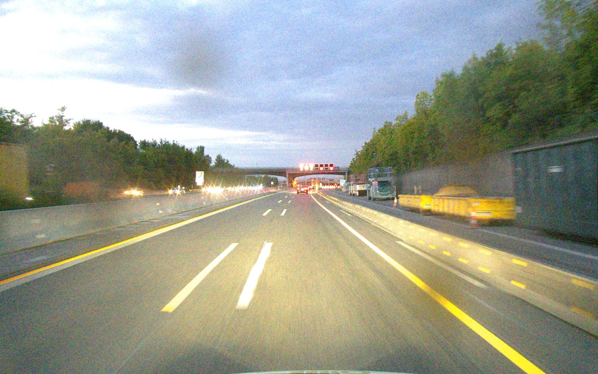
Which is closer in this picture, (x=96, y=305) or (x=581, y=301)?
(x=581, y=301)

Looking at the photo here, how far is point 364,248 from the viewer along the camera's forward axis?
12126 mm

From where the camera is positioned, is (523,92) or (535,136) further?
(523,92)

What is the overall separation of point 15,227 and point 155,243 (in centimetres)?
312

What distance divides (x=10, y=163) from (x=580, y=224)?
66.0 ft

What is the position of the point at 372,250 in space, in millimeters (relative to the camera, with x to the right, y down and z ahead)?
(1612, 1480, 11789)

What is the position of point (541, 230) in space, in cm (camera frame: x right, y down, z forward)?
(778, 146, 1648)

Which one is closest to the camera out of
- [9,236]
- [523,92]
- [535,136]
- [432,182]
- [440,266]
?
[440,266]

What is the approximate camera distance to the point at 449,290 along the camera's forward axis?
730 centimetres

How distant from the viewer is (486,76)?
37.3m

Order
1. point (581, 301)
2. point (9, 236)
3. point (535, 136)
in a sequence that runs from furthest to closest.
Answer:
point (535, 136) → point (9, 236) → point (581, 301)

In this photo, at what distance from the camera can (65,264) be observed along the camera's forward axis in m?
9.40

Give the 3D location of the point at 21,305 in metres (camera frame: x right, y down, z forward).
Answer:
(-3.51, 1.44, 6.25)

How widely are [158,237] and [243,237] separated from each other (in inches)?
93.0

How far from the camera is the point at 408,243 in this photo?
13.2 m

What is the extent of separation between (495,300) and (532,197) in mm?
9809

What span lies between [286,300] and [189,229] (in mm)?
10793

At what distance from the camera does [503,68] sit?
120ft

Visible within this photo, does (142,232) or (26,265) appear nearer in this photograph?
(26,265)

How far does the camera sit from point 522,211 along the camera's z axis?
16.3 meters

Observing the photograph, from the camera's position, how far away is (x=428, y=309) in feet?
20.6

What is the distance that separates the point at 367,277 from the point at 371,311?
2.24m

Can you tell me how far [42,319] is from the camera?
5601mm
